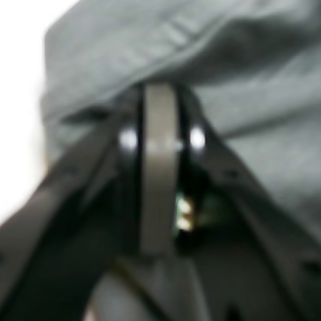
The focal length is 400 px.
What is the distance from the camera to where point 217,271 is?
8.9 cm

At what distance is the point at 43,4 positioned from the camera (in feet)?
0.501

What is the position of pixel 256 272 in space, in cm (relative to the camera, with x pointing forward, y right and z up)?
(7.2, 1.7, -1.9)

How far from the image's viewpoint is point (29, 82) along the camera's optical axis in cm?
15.7

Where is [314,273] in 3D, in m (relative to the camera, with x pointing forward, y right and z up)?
(0.065, 0.024, -0.018)

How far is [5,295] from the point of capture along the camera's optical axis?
0.057m

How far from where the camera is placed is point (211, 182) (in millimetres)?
87

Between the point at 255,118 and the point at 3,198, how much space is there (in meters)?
0.105

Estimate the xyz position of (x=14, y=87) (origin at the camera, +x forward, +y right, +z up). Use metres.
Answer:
(0.158, -0.058, 0.029)

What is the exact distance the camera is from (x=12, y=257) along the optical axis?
64mm

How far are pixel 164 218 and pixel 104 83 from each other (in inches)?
2.08

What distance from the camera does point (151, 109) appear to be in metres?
0.105

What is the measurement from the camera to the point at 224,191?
0.083 m

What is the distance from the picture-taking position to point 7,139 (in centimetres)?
16.1
